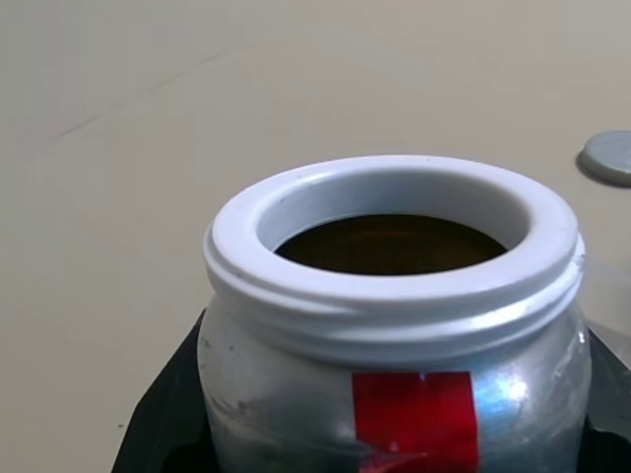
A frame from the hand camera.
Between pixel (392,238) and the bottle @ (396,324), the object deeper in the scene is pixel (392,238).
